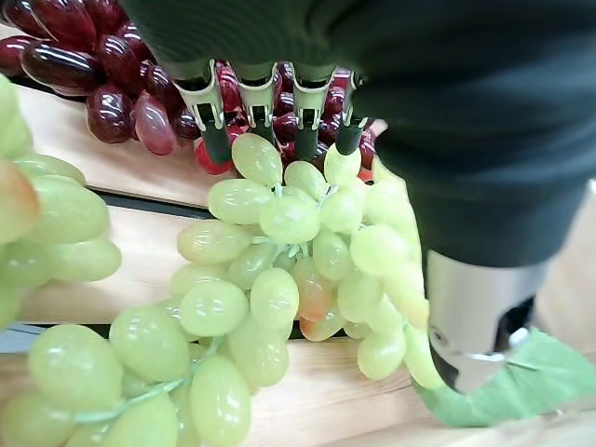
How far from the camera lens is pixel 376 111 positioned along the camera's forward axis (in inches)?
2.27

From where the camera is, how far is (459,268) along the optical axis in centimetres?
6.8

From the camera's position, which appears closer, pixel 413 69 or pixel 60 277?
pixel 413 69

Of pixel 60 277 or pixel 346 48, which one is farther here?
pixel 60 277

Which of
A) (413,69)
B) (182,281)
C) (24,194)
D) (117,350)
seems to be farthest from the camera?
(182,281)

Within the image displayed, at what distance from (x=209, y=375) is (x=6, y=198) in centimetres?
8.8

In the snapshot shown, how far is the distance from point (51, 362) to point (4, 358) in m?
0.038

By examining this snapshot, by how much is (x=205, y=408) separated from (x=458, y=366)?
0.092 meters

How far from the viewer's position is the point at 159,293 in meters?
0.153

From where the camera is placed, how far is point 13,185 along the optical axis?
7.8cm

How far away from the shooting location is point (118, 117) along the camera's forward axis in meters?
0.154

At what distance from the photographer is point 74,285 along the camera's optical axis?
0.135 m

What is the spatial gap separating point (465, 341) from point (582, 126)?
0.056m

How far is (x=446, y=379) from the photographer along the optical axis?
92mm

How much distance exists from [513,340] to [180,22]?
11.2 cm

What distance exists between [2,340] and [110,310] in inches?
1.47

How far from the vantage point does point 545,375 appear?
17.2 cm

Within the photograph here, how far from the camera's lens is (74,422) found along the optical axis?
0.102 metres

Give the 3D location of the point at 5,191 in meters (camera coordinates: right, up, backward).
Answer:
(-0.077, 0.013, -0.075)

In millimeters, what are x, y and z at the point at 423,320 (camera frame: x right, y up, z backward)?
(52, -35, -127)

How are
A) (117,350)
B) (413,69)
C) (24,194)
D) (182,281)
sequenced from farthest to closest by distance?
1. (182,281)
2. (117,350)
3. (24,194)
4. (413,69)

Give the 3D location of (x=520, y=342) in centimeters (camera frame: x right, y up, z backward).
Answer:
(5.7, -2.7, -7.7)

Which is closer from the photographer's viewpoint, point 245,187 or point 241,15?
point 241,15
